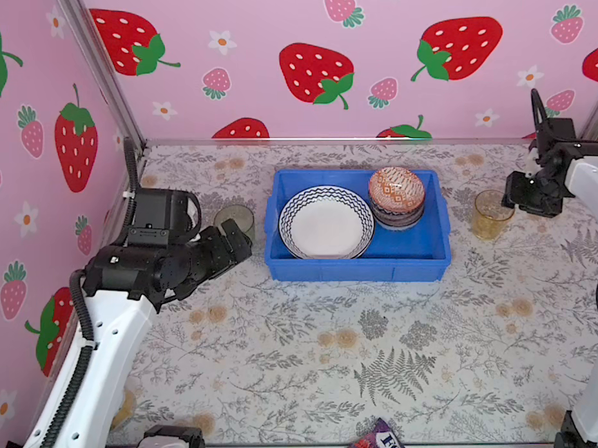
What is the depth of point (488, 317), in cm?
93.5
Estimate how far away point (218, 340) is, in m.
0.91
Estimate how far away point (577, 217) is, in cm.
109.2
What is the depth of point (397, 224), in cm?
98.6
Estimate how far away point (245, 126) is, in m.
1.25
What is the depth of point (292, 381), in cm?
85.9
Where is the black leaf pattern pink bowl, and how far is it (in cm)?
(400, 226), 99.4 cm
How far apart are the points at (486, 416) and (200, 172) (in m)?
0.83
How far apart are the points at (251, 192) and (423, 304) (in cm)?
48.1
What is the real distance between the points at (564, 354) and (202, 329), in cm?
69.6
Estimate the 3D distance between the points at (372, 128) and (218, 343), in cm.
65.5
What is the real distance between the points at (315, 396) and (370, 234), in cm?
33.7
